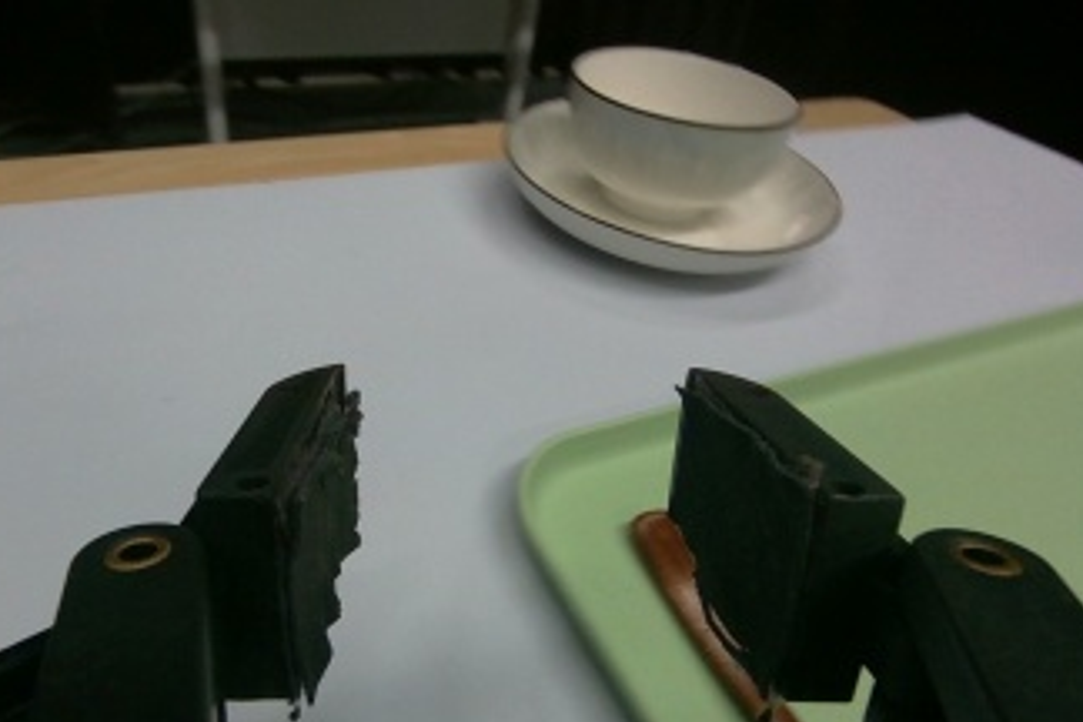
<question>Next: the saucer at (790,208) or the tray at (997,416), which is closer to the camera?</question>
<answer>the tray</answer>
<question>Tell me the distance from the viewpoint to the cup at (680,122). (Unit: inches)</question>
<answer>About 12.7 in.</answer>
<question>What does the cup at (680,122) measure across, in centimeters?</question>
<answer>Around 9.7 cm across.</answer>
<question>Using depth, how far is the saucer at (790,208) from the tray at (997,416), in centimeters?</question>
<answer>It's about 14.8 cm.</answer>
